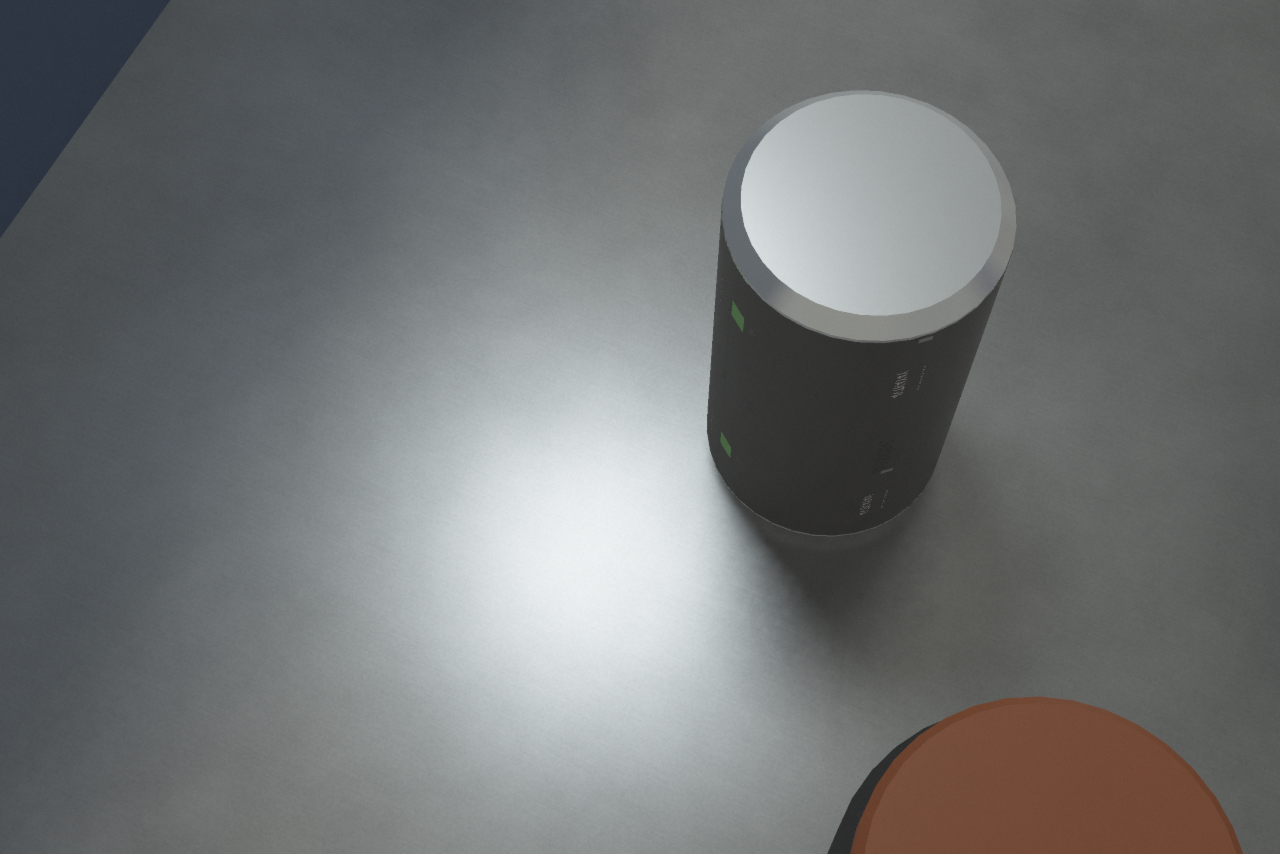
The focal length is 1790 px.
Question: Need depth of the surface at (1191, 615) from the camera.
Answer: Approximately 19 inches.

Question: What is the distance between the camera and the surface at (733, 469)?
Answer: Approximately 19 inches.

Question: Is it the surface at (1226, 768) or the can at (850, 305) that's closer to the camera?
Answer: The can at (850, 305).

Question: Please determine how far apart the surface at (733, 469) and the surface at (1079, 829) are.
Answer: Approximately 6 inches.

